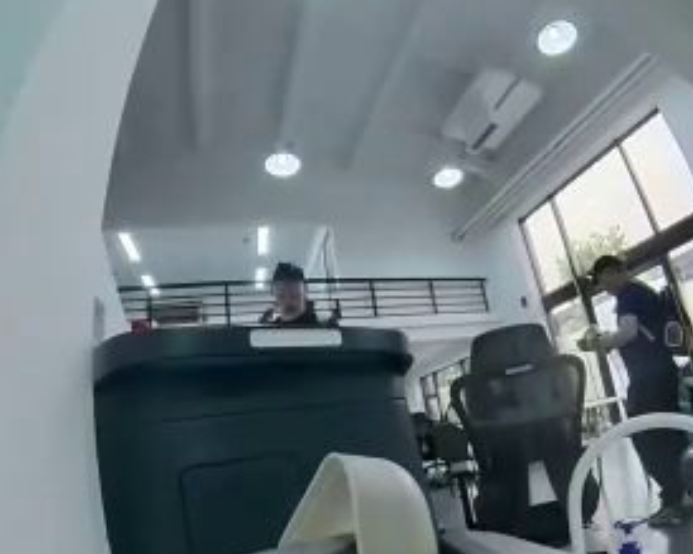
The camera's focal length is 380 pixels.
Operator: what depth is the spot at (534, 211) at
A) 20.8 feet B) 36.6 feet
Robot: A)
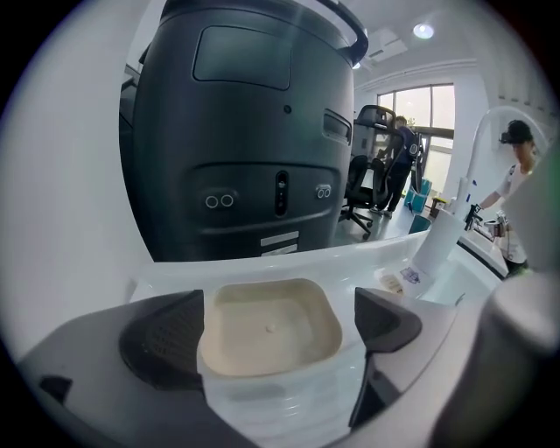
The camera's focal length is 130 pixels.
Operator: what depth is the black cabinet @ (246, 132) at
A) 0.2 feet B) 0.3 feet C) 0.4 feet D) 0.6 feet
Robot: D)
